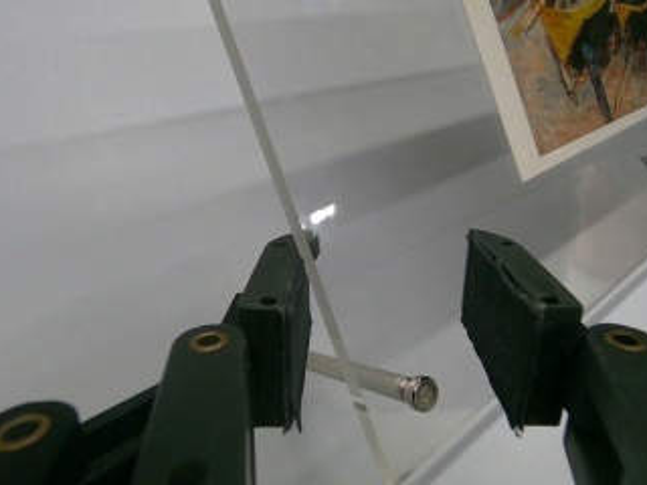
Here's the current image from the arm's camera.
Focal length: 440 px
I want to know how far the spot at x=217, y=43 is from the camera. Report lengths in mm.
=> 271 mm, roughly.
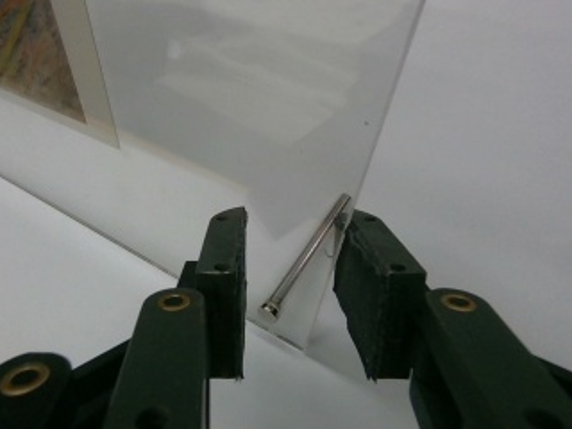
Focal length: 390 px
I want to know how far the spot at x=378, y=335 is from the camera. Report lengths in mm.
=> 79 mm, roughly.
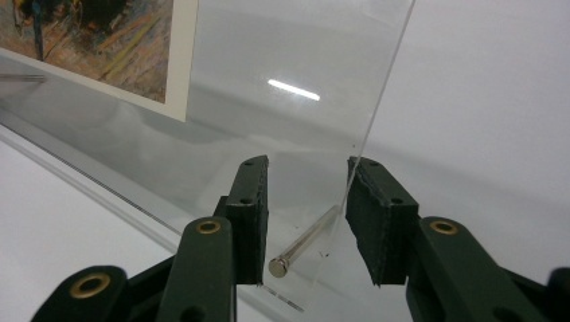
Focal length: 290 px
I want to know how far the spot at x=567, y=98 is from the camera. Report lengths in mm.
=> 204 mm, roughly.
